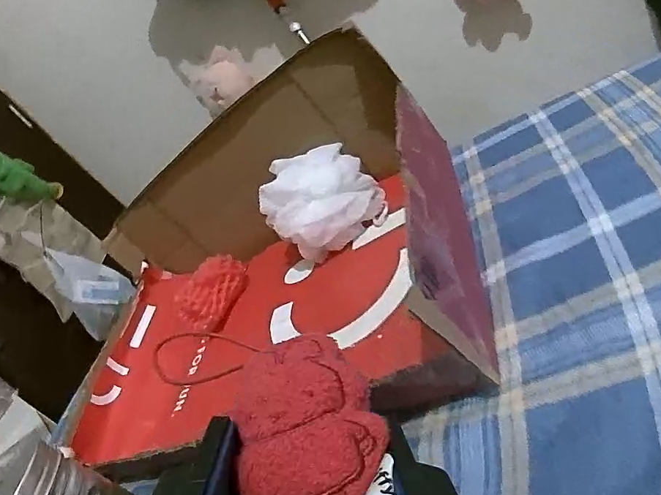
Q1. If a depth cutoff kept only the closer of the red plush toy and the white puff at pixel column 318, row 207, would the red plush toy be cut out?
A: yes
B: no
A1. B

Q2. Would a depth camera at this viewpoint give the red plush toy a lesser depth reading than the red puff at pixel column 211, row 290?
A: yes
B: no
A2. A

Q3. Within the frame, could more equal-width items be lined up side by side to the right of the red puff at pixel column 211, row 290 than to its left?
A: yes
B: no
A3. A

Q4. Scanning this photo from top to bottom, which do you reach first, the red puff at pixel column 211, row 290 or the red plush toy?
A: the red plush toy
B: the red puff
A4. B

Q5. If the white puff at pixel column 318, row 207 were moved to the other side of the red puff at pixel column 211, row 290, which way would it travel in the picture, left or right?
A: left
B: right
A5. A

